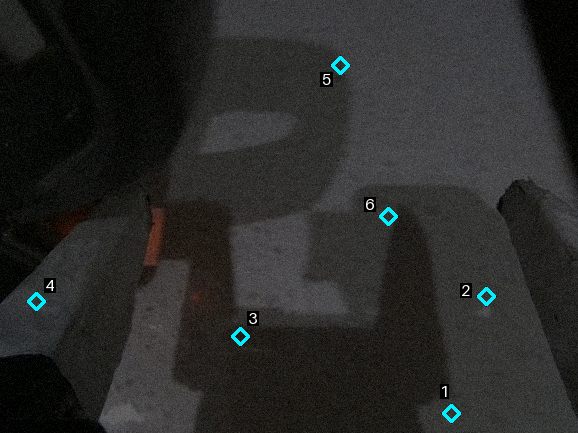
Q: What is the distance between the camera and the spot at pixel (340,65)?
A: Approx. 0.208 m
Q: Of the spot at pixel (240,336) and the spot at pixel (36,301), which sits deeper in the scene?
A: The spot at pixel (240,336)
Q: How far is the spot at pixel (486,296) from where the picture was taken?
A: Approx. 0.169 m
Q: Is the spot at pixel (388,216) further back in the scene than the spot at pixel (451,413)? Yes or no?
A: Yes
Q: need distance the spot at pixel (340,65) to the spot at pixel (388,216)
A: Approx. 0.073 m
